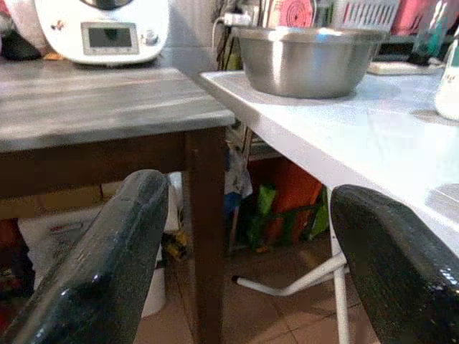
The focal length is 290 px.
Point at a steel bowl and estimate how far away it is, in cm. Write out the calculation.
Location: (295, 62)
Edge pixels: (244, 61), (368, 64)
Span in the image = √((368 − 244)² + (64 − 61)²) = 124 px
True span ≈ 21.3 cm
Distance = focal length × true span ÷ span in the image = 290 × 21.3 ÷ 124 = 49.8 cm
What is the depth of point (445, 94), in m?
0.399
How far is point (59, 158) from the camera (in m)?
0.357
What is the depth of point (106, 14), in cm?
67.7
